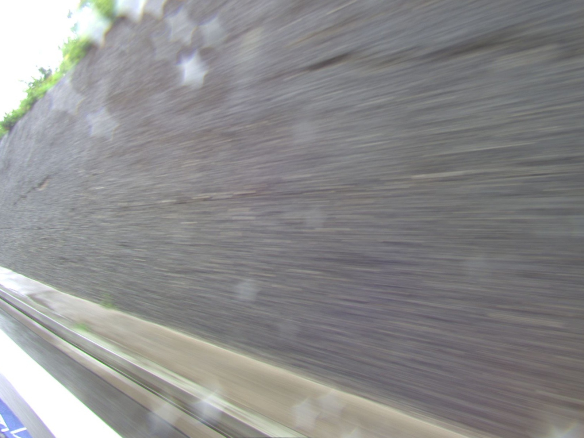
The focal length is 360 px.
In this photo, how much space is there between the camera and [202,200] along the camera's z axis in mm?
4774

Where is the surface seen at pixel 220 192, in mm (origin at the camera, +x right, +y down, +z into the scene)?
(-907, -323, 4511)

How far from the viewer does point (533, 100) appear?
2.55 metres

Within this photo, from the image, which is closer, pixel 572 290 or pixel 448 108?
pixel 572 290

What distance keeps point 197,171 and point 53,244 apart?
5215 mm

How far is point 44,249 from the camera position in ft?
27.2

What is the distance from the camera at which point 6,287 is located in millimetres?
7769

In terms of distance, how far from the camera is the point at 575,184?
7.42ft

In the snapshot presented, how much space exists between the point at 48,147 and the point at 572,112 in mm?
12833

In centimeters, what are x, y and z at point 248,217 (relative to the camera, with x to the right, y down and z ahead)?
(-51, -2, 410)

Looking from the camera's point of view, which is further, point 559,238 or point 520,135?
point 520,135

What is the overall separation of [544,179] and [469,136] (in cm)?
56

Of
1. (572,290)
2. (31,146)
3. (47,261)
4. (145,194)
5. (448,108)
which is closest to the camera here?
(572,290)

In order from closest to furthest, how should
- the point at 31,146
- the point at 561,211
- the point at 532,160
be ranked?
the point at 561,211 < the point at 532,160 < the point at 31,146

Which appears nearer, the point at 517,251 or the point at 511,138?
the point at 517,251

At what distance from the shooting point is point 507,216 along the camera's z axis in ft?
8.22

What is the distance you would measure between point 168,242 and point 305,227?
2.34 metres

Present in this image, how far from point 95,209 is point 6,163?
13646 mm

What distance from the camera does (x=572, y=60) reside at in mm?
2359

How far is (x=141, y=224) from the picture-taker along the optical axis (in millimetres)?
5639

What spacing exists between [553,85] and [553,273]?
4.00 ft

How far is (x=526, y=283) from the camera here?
7.68 feet

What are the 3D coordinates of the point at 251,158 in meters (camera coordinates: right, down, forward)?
(-0.49, -0.69, 4.25)
